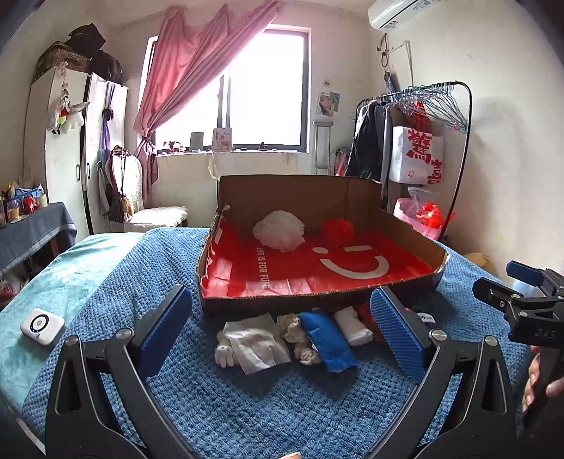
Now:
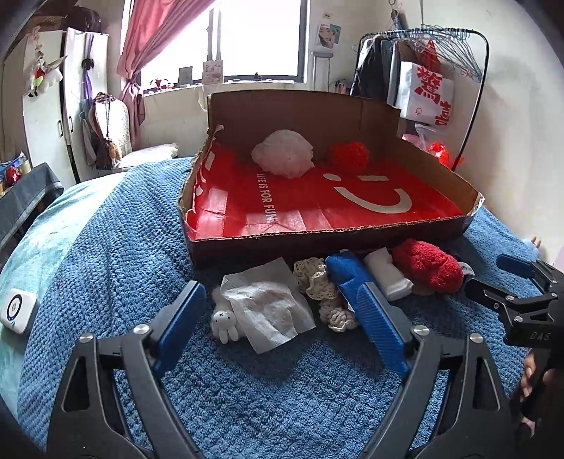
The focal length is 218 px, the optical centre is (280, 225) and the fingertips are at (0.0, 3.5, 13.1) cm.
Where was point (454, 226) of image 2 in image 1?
[422, 283]
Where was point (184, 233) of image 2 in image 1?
[199, 292]
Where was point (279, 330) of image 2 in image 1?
[262, 360]
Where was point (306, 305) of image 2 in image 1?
[284, 346]
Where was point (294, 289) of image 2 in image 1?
[276, 335]
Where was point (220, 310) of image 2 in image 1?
[222, 345]
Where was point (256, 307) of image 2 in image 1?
[247, 343]
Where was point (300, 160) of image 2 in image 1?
[292, 237]
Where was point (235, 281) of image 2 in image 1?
[234, 326]
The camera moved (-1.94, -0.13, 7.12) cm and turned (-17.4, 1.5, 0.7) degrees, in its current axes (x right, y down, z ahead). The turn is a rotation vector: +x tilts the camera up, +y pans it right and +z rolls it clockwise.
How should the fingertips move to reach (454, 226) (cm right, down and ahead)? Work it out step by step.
Match in image 1: (422, 283)
Lens distortion: too large to triangulate
Estimated depth ~ 21.3 cm
Right of the camera ~ 22.4 cm
Down from the camera ~ 0.1 cm
Offset = (right, down, depth) - fingertips = (22.4, 0.1, 21.3) - (0.0, 3.5, 13.1) = (22.4, -3.4, 8.2) cm
Between the fingers? no
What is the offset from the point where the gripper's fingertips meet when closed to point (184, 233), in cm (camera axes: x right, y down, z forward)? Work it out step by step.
Match in image 1: (199, 292)
Lens distortion: too large to triangulate
Estimated depth ~ 15.9 cm
Right of the camera ~ -7.4 cm
Down from the camera ~ 0.6 cm
Offset = (right, down, depth) - fingertips = (-7.4, 0.6, 15.9) - (0.0, 3.5, 13.1) = (-7.4, -2.9, 2.8) cm
Between the fingers? no
